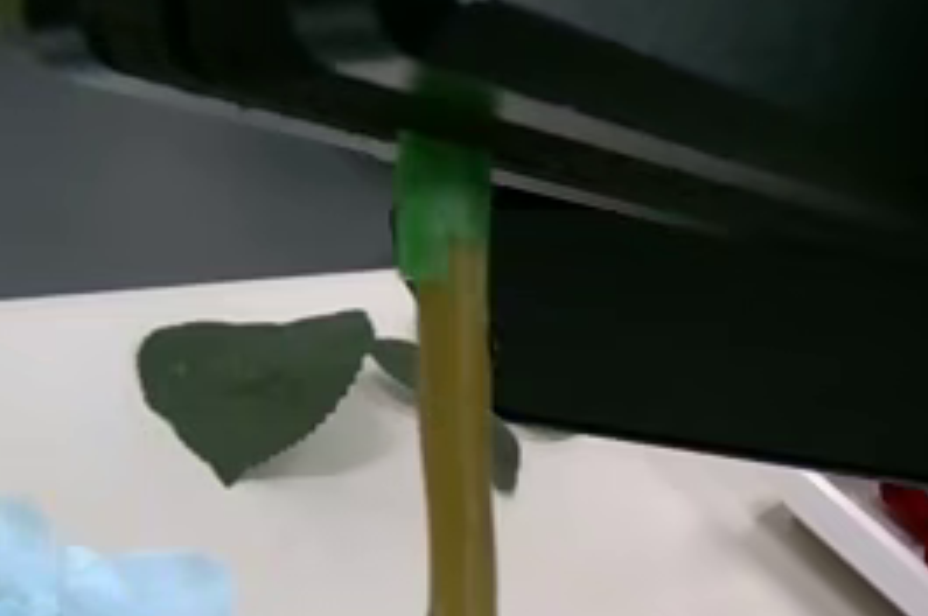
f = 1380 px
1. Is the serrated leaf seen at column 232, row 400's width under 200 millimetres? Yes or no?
yes
